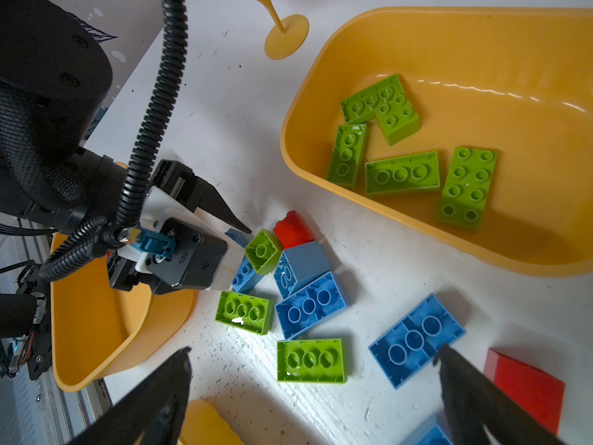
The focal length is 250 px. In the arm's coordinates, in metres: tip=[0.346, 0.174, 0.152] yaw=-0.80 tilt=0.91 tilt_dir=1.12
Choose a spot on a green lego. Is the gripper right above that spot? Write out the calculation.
Green lego: pixel (469, 180)
Spot straight below the gripper: (373, 340)
Gap right in the picture ≈ 0.088 m
Gap up in the picture ≈ 0.115 m
Picture right, in the arm's axes = (cos(yaw), sin(yaw)) = (cos(-0.80), sin(-0.80)) = (0.697, -0.717)
Picture up, in the arm's axes = (-sin(yaw), cos(yaw)) = (0.717, 0.697)
Move = gap right · picture right + gap up · picture up = 0.088 · (0.697, -0.717) + 0.115 · (0.717, 0.697) = (0.144, 0.017) m
New position = tip + move = (0.346, 0.174) + (0.144, 0.017) = (0.490, 0.191) m
Distance to move = √(0.144² + 0.017²) = 0.145 m
Lined up (within 0.02 m)? 0.145 ≥ 0.02, so no
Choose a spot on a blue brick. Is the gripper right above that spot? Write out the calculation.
Blue brick: pixel (407, 348)
Spot straight below the gripper: (373, 340)
Gap right in the picture ≈ 0.024 m
Gap up in the picture ≈ -0.004 m
Picture right, in the arm's axes = (cos(yaw), sin(yaw)) = (cos(-0.80), sin(-0.80)) = (0.697, -0.717)
Picture up, in the arm's axes = (-sin(yaw), cos(yaw)) = (0.717, 0.697)
Move = gap right · picture right + gap up · picture up = 0.024 · (0.697, -0.717) + (-0.004) · (0.717, 0.697) = (0.014, -0.020) m
New position = tip + move = (0.346, 0.174) + (0.014, -0.020) = (0.360, 0.154) m
Distance to move = √(0.014² + (-0.020)²) = 0.024 m
Lined up (within 0.02 m)? 0.024 ≥ 0.02, so no
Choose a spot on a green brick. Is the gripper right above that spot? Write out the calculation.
Green brick: pixel (310, 360)
Spot straight below the gripper: (373, 340)
Gap right in the picture ≈ -0.061 m
Gap up in the picture ≈ -0.017 m
Picture right, in the arm's axes = (cos(yaw), sin(yaw)) = (cos(-0.80), sin(-0.80)) = (0.697, -0.717)
Picture up, in the arm's axes = (-sin(yaw), cos(yaw)) = (0.717, 0.697)
Move = gap right · picture right + gap up · picture up = -0.061 · (0.697, -0.717) + (-0.017) · (0.717, 0.697) = (-0.055, 0.032) m
New position = tip + move = (0.346, 0.174) + (-0.055, 0.032) = (0.291, 0.206) m
Distance to move = √((-0.055)² + 0.032²) = 0.064 m
Lined up (within 0.02 m)? 0.064 ≥ 0.02, so no
